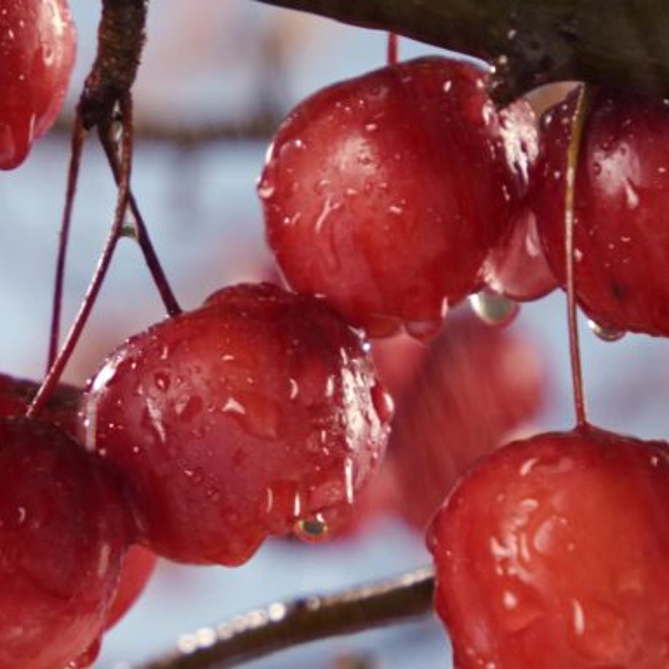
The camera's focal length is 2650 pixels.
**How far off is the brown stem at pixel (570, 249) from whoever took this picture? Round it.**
The camera is 18 centimeters from the brown stem at pixel (570, 249).

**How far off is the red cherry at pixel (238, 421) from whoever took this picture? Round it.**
The camera is 19 centimeters from the red cherry at pixel (238, 421).

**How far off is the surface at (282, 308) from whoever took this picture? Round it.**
The camera is 19 centimeters from the surface at (282, 308).

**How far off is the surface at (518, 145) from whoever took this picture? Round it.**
The camera is 20 centimeters from the surface at (518, 145).

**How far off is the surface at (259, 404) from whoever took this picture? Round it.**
The camera is 19 centimeters from the surface at (259, 404).

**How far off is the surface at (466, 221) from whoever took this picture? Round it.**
The camera is 19 centimeters from the surface at (466, 221).

